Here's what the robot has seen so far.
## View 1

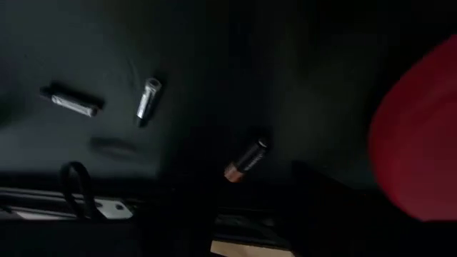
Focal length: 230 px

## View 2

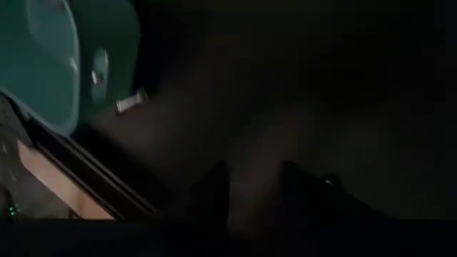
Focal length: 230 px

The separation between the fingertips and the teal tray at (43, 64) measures 0.236m.
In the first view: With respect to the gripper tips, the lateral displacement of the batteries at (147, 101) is 0.070m to the left.
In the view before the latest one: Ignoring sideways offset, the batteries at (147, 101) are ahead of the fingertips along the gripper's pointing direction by 0.067m.
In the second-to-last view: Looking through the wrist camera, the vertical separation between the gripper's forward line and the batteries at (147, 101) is 0.018m up.
